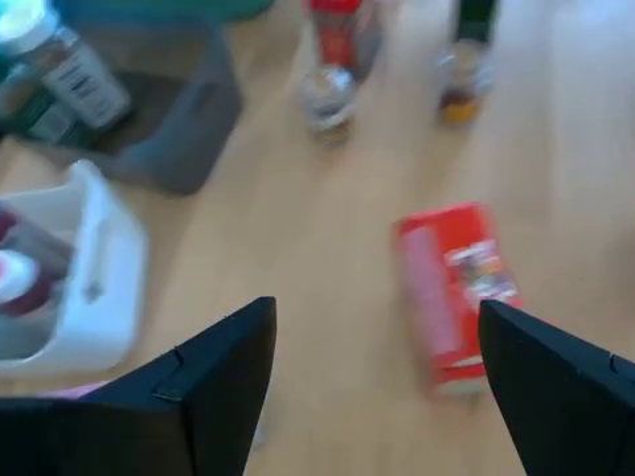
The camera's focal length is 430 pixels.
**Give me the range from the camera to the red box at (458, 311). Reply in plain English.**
Its depth is about 16.6 cm.

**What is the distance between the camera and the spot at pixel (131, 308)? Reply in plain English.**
Maybe 32.8 cm.

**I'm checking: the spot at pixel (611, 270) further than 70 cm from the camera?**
nope

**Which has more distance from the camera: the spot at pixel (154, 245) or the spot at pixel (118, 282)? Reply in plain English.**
The spot at pixel (154, 245) is deeper.

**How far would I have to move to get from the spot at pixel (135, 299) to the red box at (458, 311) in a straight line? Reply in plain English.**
It's about 26.0 cm.

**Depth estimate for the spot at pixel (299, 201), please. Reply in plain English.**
I'd estimate 35.3 cm.

